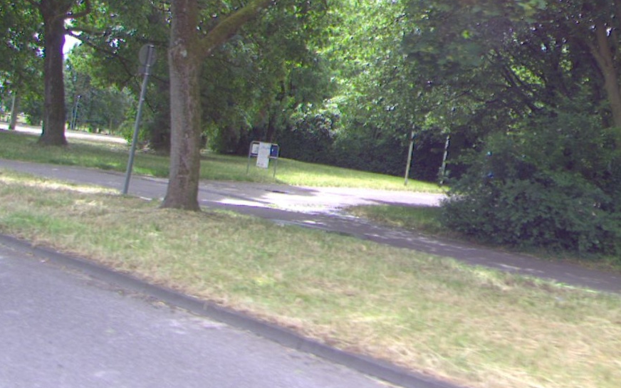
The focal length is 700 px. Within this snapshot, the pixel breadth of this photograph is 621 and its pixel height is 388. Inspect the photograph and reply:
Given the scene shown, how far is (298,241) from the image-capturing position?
9971 millimetres

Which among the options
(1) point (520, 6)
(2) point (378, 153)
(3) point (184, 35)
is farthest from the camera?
(2) point (378, 153)

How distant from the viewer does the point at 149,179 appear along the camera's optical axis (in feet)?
66.9

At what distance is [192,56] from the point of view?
37.2 ft

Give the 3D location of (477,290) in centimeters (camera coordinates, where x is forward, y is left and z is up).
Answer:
(828, -200, -112)

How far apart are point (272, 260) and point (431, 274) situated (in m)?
2.09

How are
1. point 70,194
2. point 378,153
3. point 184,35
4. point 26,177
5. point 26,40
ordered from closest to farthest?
1. point 184,35
2. point 70,194
3. point 26,177
4. point 26,40
5. point 378,153

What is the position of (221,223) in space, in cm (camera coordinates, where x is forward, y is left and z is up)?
(1100, 127, -42)

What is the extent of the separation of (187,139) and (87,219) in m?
1.94

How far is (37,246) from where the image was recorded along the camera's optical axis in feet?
27.8

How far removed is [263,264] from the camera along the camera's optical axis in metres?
8.29

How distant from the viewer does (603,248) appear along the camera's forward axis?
1348 centimetres

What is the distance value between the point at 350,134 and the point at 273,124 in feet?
51.0

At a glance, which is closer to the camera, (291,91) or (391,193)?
(391,193)

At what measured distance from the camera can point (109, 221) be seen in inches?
405

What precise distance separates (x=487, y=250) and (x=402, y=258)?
3720mm

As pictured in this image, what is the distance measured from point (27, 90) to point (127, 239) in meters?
30.8

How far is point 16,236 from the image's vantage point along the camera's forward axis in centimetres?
894

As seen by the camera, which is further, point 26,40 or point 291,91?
point 291,91

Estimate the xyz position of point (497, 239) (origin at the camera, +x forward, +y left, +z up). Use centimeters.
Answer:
(1403, -382, -91)

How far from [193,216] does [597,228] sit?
25.0 ft

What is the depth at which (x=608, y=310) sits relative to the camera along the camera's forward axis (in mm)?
7700
